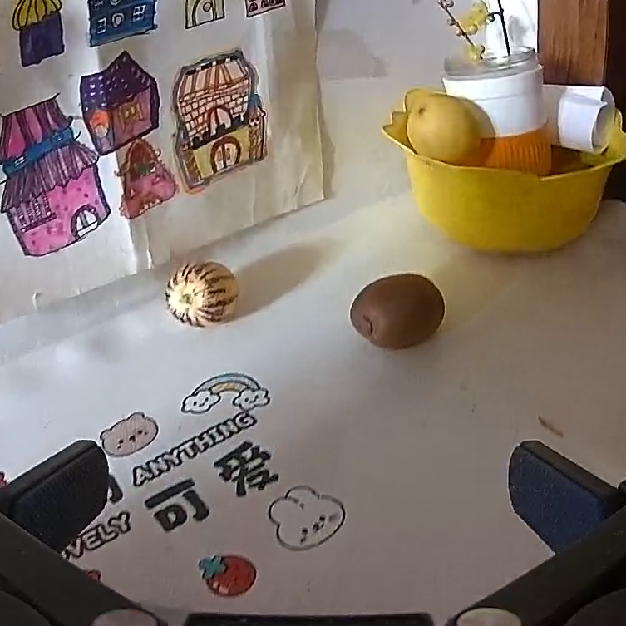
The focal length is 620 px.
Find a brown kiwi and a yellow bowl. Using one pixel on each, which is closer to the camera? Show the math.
Brown kiwi: at (400, 311), depth ≈ 41.0 cm
Yellow bowl: at (483, 209), depth ≈ 46.5 cm
Compare the depths: 41.0 < 46.5
Closer to the camera: brown kiwi
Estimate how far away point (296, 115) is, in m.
0.514
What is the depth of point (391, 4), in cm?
51.8
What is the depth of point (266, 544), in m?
0.316
